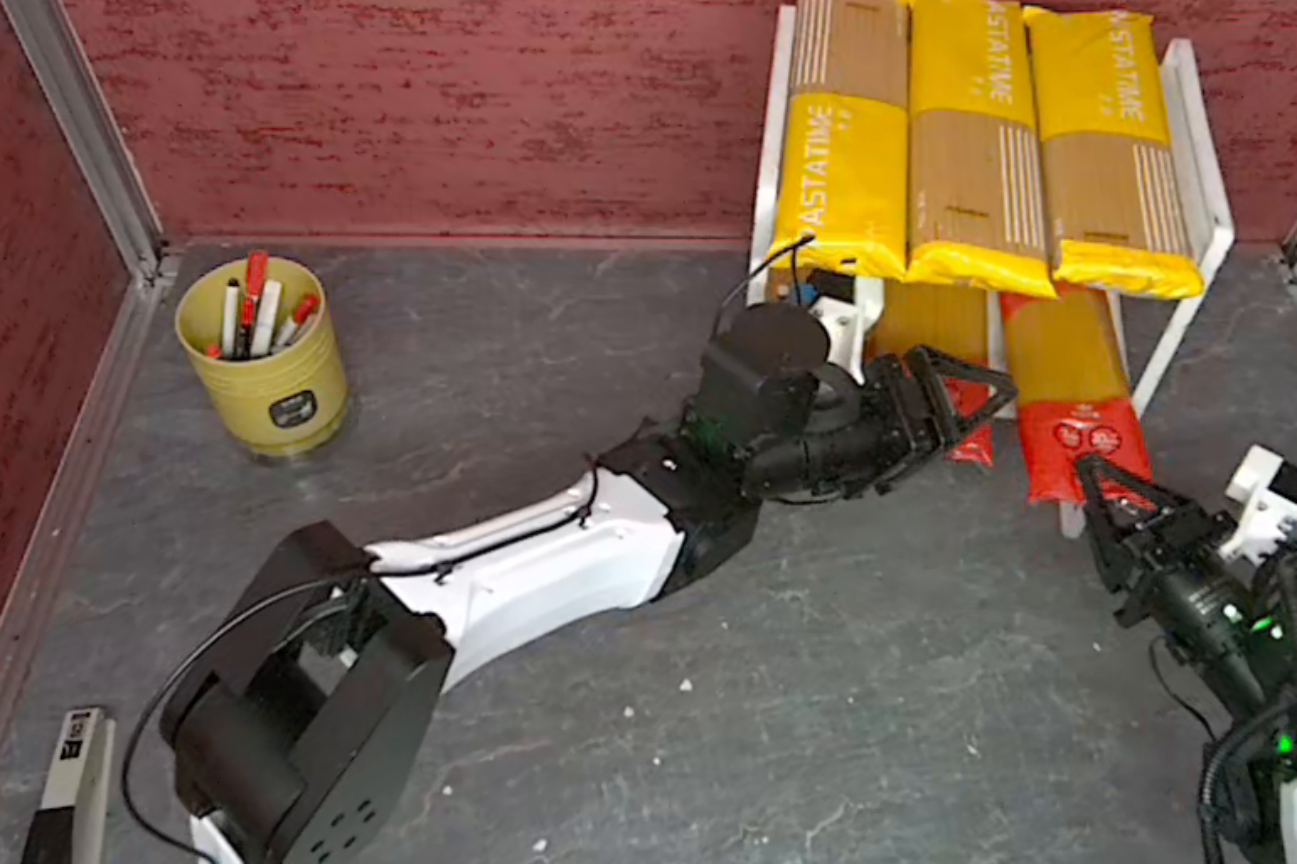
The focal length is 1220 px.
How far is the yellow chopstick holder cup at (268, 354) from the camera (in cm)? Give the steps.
Actual span ≈ 16.7 cm
Endpoints: (225, 262), (311, 445)
Span in pixels = √((311 - 225)² + (445 - 262)²) = 202 px
Depth = focal length × actual span / span in pixels = 1220 × 16.7 / 202 = 100.9 cm
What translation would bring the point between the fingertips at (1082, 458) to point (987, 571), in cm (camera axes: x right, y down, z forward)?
-2.0, 10.7, 17.4
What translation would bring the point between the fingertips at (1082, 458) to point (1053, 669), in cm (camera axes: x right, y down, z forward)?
1.6, 17.3, 11.4
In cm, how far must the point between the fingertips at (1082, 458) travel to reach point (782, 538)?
27.9
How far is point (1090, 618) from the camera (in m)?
0.975
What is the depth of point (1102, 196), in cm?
77.6
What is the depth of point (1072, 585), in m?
0.995
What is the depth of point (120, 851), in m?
0.858
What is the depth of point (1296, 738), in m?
0.694
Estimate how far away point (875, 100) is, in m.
0.834
